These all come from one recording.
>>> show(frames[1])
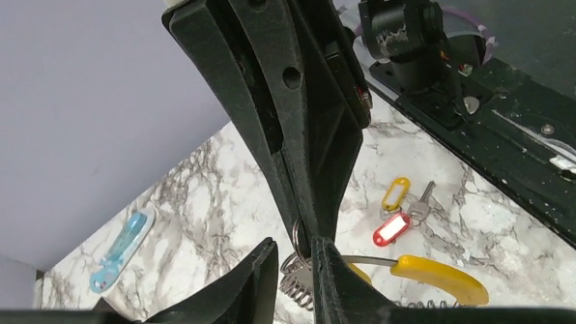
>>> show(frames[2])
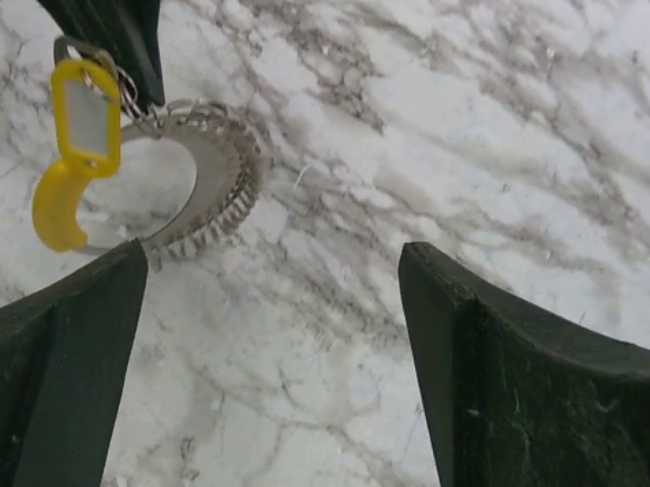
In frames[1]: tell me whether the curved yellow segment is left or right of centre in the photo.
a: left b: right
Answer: b
